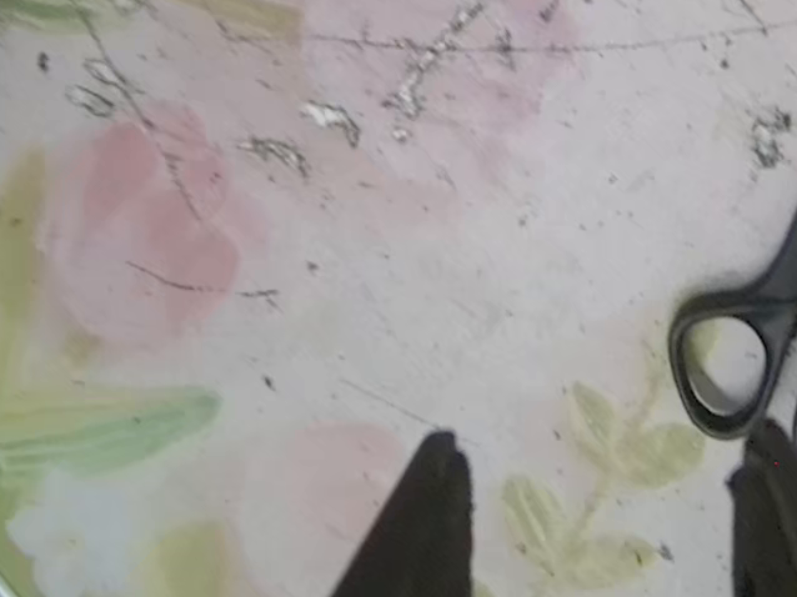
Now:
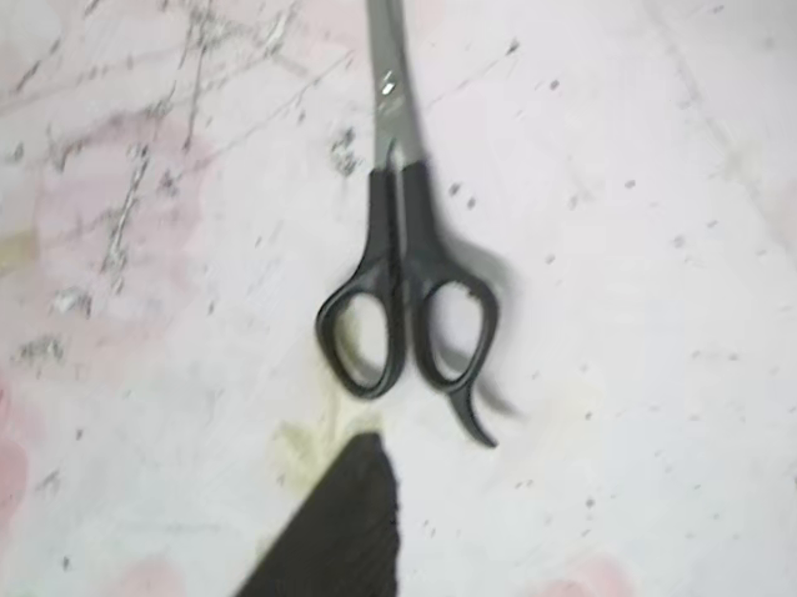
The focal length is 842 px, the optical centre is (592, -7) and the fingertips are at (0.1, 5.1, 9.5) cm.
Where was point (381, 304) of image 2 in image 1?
[763, 341]
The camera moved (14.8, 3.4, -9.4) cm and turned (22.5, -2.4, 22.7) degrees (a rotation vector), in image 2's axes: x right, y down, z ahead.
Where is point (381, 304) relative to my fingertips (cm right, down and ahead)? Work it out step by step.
Match in image 1: (763, 341)
Lens distortion: small
With the camera's turn undone = (763, 341) rotated by (-22.5, 2.4, -22.7) degrees = (1087, 686)
Shift in x = 1087 - 381 = 706 px
Pixels from centre = 1087 - 592 = 495 px
Depth = (focal length * move right - pixels from centre * move ahead) / shift = (842 * 14.8 - 495 * (-9.4)) / 706 = (12461.6 - (-4653)) / 706 = 17114.6 / 706 = 24.2 cm
Right of the camera ~ -6.0 cm
Down from the camera ~ 8.3 cm
Offset = (right, down, depth) - fingertips = (-6.0, 8.3, 24.2) - (0.1, 5.1, 9.5) = (-6.1, 3.2, 14.7) cm
Would closing now pinch that exact spot? no
